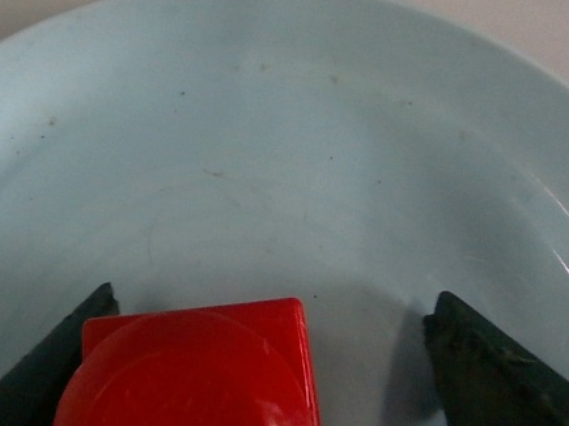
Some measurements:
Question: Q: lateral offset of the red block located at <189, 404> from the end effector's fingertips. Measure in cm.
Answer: 1.3 to the left

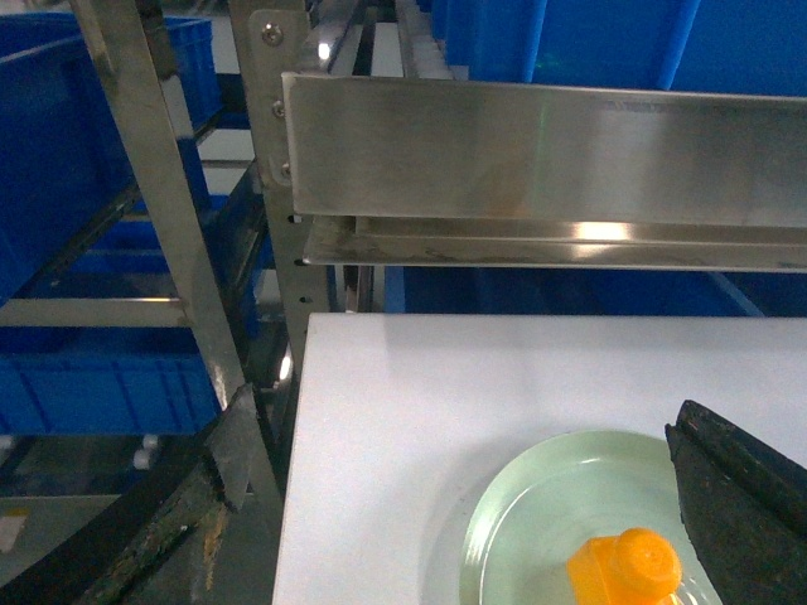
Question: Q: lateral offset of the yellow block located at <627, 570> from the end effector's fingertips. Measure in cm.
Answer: 7.6 to the right

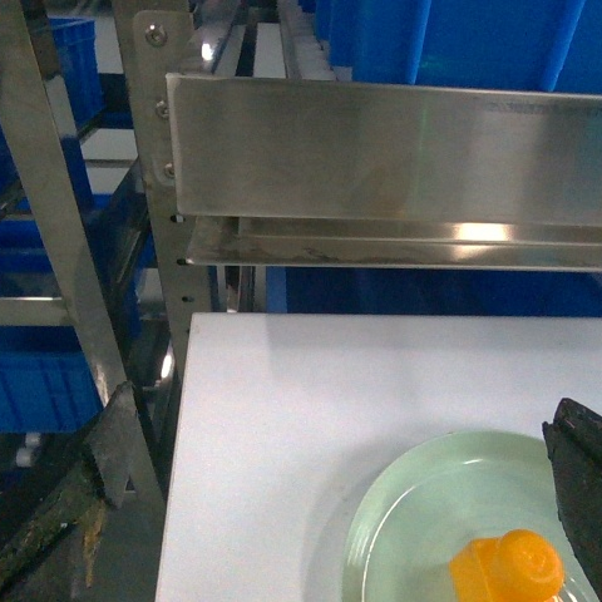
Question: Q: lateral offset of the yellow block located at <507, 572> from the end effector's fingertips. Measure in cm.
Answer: 7.7 to the right

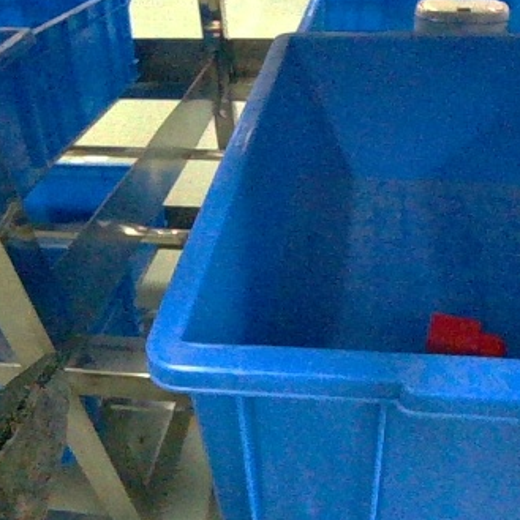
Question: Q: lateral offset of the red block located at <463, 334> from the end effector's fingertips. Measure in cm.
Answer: 12.4 to the right

